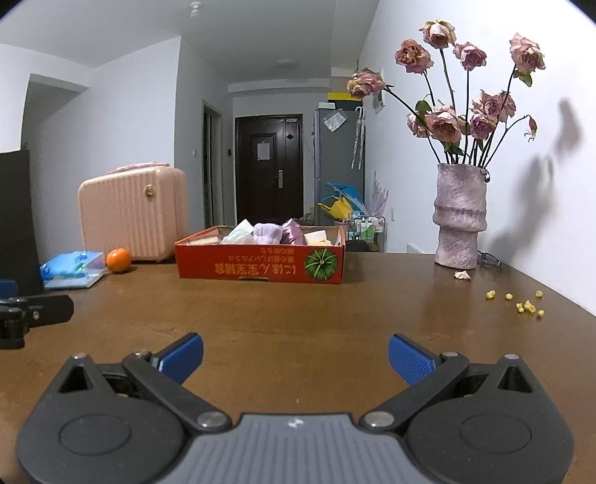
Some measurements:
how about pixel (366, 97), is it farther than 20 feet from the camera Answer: no
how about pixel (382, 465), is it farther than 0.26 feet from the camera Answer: no
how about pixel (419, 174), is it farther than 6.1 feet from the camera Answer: no
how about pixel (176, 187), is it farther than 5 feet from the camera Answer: no
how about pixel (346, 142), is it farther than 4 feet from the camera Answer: yes
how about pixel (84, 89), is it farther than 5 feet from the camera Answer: yes
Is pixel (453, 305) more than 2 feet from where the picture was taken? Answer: no
